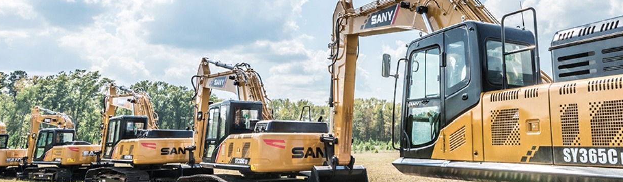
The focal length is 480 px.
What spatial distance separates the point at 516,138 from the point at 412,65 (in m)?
1.74

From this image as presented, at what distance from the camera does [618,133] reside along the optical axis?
3422 millimetres

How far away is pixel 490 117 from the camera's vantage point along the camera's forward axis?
4.40 m

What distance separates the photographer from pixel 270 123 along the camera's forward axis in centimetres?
1054

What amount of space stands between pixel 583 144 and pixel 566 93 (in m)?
0.44

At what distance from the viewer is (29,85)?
67.7m

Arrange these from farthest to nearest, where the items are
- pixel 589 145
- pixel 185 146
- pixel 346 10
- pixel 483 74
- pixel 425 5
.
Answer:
pixel 185 146, pixel 346 10, pixel 425 5, pixel 483 74, pixel 589 145

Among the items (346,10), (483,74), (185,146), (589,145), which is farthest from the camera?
(185,146)

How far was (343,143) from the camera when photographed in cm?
979

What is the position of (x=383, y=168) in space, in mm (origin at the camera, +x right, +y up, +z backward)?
(3458, -3693, -22841)

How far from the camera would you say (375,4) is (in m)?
9.02

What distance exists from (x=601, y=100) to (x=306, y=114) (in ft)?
30.4

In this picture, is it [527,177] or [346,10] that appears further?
[346,10]

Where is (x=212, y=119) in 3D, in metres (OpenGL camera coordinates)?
(-2.48, -0.73, -12.25)

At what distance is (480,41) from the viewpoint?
4.80 metres

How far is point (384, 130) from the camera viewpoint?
72.1m

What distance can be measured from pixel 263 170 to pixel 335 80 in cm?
236

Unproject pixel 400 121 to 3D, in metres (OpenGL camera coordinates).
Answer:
(1.07, -0.36, -5.73)

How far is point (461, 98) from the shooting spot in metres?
4.78

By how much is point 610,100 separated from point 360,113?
7262cm

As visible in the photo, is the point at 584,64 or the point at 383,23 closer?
the point at 584,64

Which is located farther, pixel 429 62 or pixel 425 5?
pixel 425 5

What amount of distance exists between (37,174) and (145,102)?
237 inches
